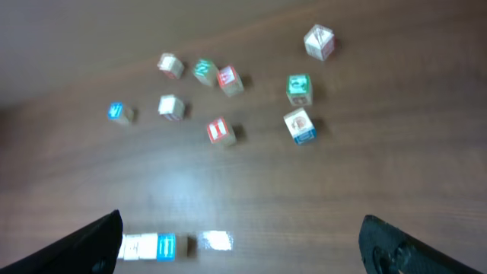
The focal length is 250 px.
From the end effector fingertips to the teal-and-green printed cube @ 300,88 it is 27.7 cm.
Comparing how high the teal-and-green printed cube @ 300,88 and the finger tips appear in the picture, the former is higher.
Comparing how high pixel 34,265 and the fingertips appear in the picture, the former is lower.
